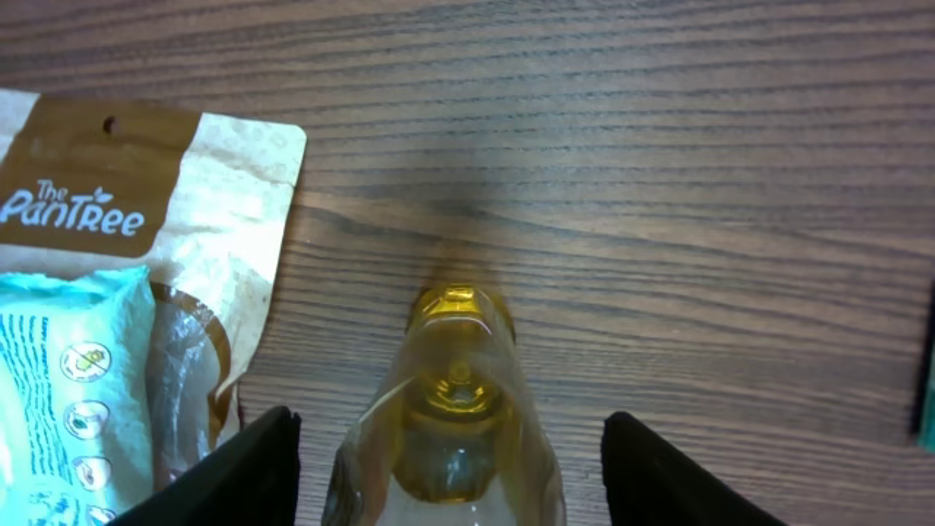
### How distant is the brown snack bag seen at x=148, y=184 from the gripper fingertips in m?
0.164

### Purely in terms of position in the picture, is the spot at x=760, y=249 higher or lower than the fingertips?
higher

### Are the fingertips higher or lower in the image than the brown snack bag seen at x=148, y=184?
lower

